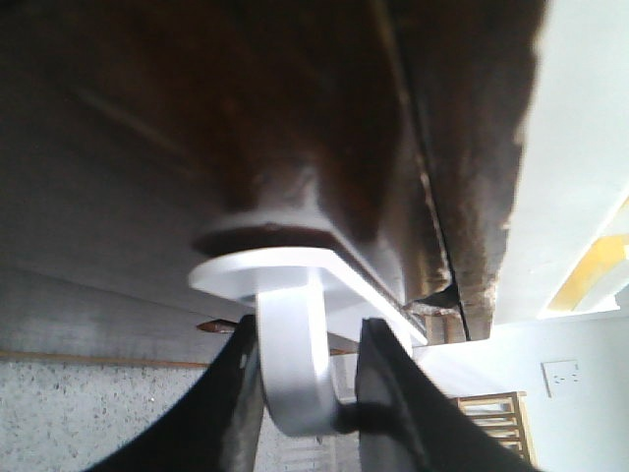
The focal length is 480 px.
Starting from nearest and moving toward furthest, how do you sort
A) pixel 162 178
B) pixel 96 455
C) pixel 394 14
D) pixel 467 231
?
pixel 394 14 → pixel 162 178 → pixel 467 231 → pixel 96 455

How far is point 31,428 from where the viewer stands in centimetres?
22.7

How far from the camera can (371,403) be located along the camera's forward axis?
9.9cm

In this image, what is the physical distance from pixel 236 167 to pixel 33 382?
0.224 meters

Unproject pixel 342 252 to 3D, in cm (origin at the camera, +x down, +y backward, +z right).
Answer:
(0.8, -10.2, 0.6)

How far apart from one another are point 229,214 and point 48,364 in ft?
0.700

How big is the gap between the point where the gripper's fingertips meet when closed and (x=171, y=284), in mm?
39

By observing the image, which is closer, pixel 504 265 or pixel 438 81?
pixel 438 81

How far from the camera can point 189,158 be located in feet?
0.205

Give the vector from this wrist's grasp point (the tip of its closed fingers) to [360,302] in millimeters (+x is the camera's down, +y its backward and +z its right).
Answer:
(-12, -5, 12)

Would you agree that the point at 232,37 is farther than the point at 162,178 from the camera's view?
No

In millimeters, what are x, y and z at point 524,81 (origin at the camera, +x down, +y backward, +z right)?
(-16, -58, 25)

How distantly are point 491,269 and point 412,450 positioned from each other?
0.090 m

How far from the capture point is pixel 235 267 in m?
0.087

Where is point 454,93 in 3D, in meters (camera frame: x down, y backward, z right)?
(-0.014, -0.056, 0.016)

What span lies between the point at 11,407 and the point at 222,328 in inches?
4.18

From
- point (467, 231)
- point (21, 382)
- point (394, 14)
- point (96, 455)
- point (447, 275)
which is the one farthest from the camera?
point (96, 455)

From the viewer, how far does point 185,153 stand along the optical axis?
61 millimetres

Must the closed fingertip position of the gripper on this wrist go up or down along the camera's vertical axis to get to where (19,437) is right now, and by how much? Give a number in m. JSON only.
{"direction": "down", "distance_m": 0.066}

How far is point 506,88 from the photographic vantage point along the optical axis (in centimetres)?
5.8

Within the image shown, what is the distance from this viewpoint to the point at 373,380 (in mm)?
96

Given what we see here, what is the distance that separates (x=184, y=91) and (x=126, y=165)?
1.8cm

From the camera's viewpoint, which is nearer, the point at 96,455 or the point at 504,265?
the point at 504,265

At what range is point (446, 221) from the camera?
0.312 feet

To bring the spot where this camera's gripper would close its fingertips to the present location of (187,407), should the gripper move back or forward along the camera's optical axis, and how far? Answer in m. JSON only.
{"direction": "back", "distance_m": 0.041}

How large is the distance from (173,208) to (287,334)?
0.119 ft

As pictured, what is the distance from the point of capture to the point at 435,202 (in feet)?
0.275
